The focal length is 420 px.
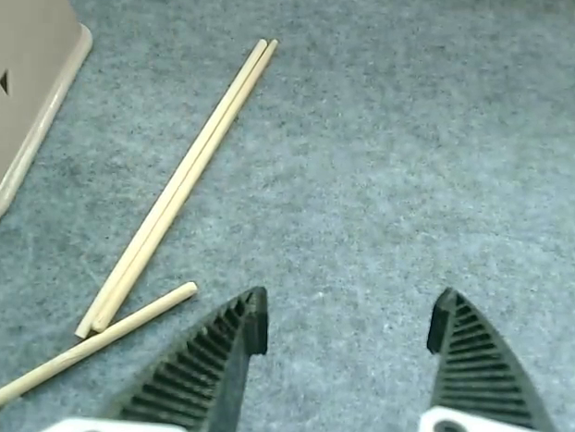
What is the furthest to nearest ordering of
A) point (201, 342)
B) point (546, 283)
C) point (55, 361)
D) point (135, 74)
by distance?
point (135, 74) > point (546, 283) > point (55, 361) > point (201, 342)

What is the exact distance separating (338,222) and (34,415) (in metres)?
0.147

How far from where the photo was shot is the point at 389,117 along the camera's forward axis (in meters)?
0.243

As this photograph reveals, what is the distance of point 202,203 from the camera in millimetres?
205

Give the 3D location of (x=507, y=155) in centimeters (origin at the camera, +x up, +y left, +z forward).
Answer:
(3.4, -12.5, 23.5)

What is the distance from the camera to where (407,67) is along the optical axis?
265 millimetres

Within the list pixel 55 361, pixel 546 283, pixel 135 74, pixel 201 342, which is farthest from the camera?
pixel 135 74

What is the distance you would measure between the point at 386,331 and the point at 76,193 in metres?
0.157

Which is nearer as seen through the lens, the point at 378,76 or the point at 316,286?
the point at 316,286

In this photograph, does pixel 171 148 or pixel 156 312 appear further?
pixel 171 148

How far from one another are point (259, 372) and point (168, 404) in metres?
0.091

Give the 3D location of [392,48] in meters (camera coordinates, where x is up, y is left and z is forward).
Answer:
(0.110, -0.069, 0.273)

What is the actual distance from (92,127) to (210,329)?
163mm

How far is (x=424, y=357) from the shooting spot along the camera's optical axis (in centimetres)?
17.6

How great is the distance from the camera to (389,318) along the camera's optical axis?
183mm

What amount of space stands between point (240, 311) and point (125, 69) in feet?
0.618

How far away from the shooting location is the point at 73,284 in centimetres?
18.1

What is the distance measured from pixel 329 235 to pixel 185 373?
12.2 centimetres

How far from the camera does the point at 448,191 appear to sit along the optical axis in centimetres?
22.0

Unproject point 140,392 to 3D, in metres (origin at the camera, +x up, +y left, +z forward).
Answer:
(-0.035, 0.029, 0.084)

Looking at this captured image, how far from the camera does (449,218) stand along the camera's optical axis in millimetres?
211

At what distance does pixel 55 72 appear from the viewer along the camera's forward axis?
0.227 meters
